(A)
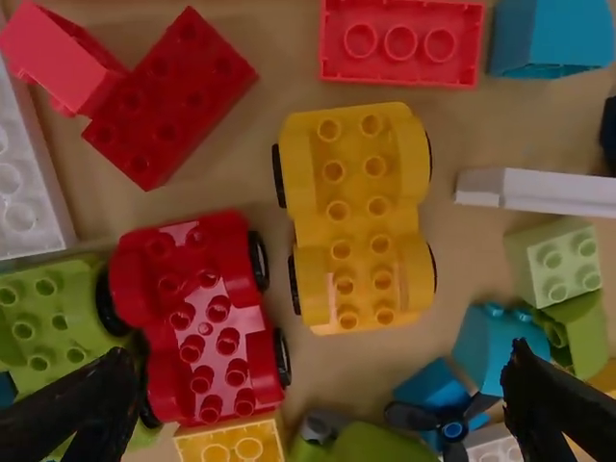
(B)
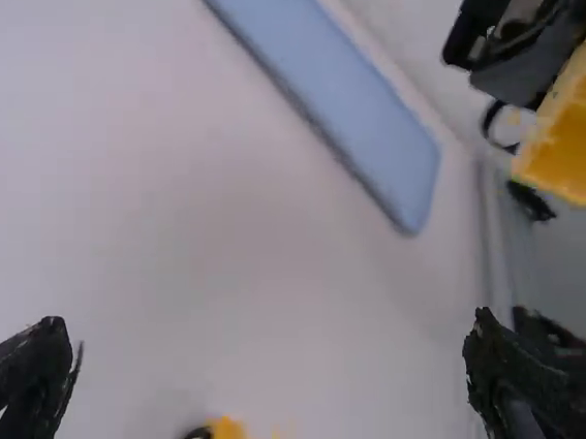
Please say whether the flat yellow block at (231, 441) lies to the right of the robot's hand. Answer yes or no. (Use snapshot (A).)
No
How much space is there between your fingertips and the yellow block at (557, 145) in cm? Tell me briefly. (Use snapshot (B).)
Approximately 11 centimetres.
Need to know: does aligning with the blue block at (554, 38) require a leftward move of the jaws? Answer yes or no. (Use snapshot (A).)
No
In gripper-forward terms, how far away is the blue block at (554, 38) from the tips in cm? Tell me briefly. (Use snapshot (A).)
Approx. 8 centimetres.
